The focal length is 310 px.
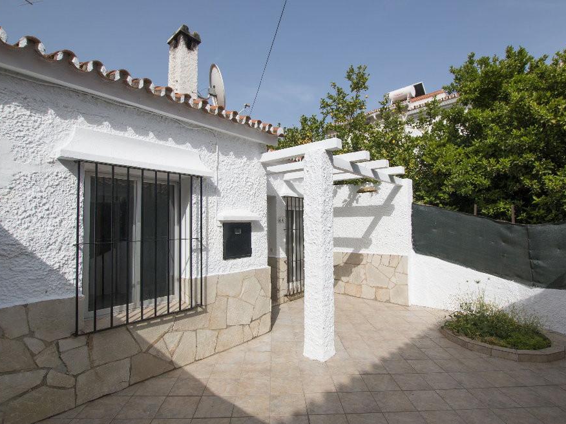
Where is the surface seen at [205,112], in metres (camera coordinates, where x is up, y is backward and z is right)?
(1.42, -4.48, -1.09)

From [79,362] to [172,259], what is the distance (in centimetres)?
155

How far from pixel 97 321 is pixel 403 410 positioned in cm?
356

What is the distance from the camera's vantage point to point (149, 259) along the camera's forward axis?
4265 millimetres

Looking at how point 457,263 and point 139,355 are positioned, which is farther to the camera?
point 457,263

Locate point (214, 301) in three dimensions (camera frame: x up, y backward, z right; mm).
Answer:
(-1319, -4634, -1000)

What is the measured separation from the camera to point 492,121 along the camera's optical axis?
20.9ft

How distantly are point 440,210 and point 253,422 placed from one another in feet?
18.6

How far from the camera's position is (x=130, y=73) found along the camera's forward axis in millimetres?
3681

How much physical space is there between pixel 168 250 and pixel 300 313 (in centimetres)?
350

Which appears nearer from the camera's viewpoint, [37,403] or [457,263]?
[37,403]

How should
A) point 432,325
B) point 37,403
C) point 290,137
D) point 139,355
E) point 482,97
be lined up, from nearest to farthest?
point 37,403
point 139,355
point 432,325
point 482,97
point 290,137

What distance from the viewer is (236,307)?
16.1 ft

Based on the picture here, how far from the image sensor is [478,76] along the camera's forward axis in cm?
693

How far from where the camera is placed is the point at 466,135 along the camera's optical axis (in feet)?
23.9

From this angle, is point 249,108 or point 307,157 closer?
point 307,157

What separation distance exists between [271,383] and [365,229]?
4.91 m

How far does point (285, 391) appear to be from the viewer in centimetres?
368

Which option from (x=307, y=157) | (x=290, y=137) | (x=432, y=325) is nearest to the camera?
(x=307, y=157)

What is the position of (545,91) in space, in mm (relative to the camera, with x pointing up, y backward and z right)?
(2327, -5801, 5067)

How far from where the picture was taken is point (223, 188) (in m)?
4.85

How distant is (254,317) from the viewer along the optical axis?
524 cm

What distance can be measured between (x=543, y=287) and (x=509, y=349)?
1.66 meters
